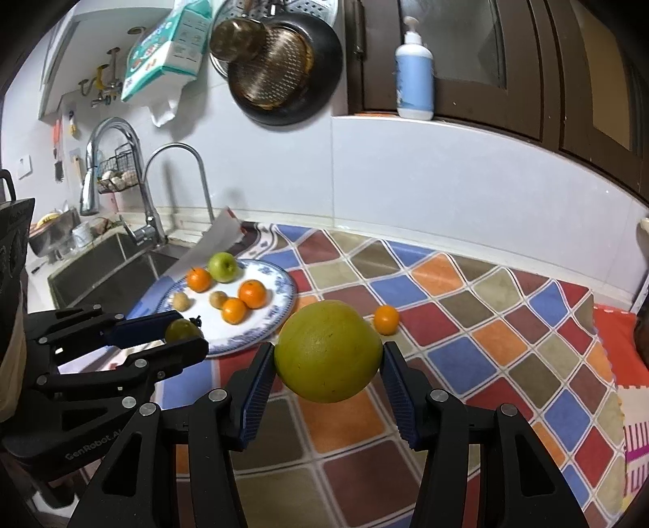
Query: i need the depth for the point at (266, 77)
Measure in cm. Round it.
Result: It's roughly 30 cm from the lens.
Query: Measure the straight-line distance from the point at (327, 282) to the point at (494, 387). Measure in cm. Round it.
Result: Roughly 28 cm in a straight line.
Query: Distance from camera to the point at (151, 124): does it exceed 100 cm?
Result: no
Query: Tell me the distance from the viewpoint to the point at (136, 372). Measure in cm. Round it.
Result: That's 9 cm.
